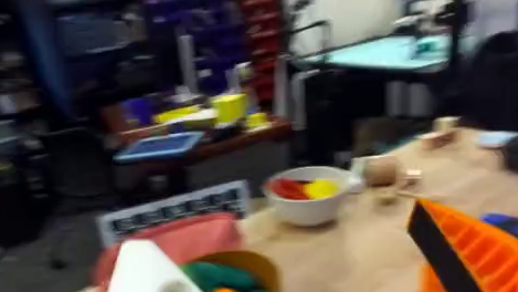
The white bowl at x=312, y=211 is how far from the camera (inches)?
26.7 in

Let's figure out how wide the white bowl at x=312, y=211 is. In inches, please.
5.3 in

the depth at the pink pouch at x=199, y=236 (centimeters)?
62.9 cm

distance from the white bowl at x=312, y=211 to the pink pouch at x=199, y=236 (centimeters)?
19.6 cm

